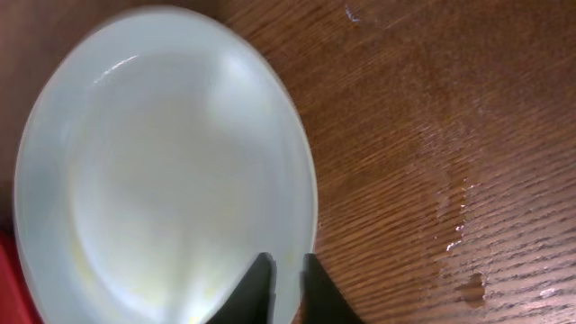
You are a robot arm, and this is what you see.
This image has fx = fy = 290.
true distance the spot at (124, 301) to the spot at (441, 238) - 17.8 centimetres
estimated 3D distance, the spot at (331, 215) to the spot at (252, 157) - 5.2 centimetres
the spot at (419, 310) camera distance - 14.3 centimetres
the spot at (544, 230) camera depth - 13.0 centimetres
depth of the spot at (124, 301) - 16.9 centimetres
the spot at (441, 238) observed depth - 14.1 centimetres
excess range of the spot at (79, 258) relative to the spot at (252, 157) - 2.5 centimetres
depth at the spot at (331, 215) - 15.5 centimetres
